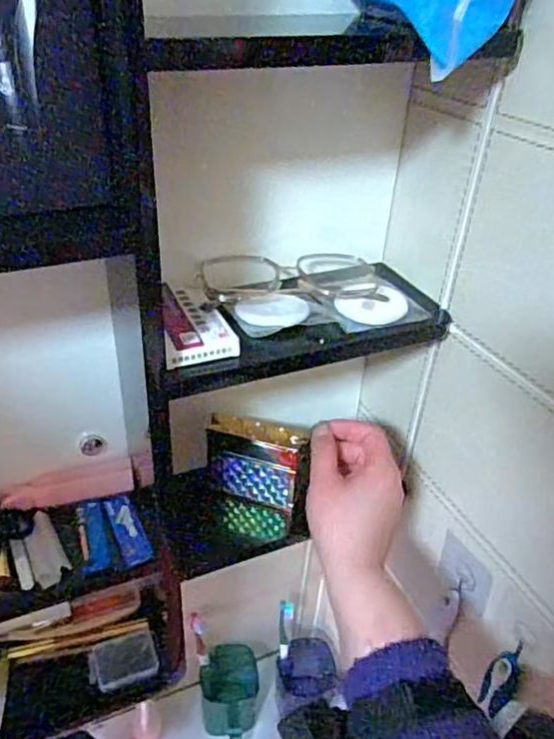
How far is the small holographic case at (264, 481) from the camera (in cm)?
53.6
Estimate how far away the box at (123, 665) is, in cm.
57.3
